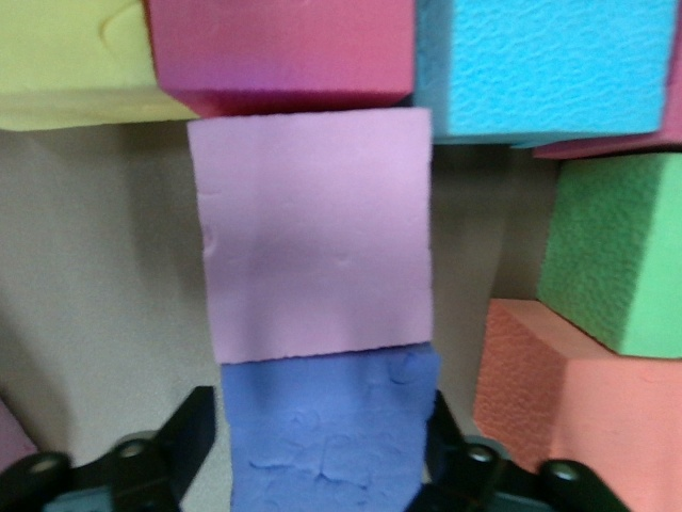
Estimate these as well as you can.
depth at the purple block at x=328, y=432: 11.6 centimeters
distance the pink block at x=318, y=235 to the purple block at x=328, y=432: 5.6 centimeters
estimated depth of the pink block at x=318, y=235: 10.3 centimeters
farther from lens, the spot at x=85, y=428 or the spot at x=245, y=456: The spot at x=85, y=428
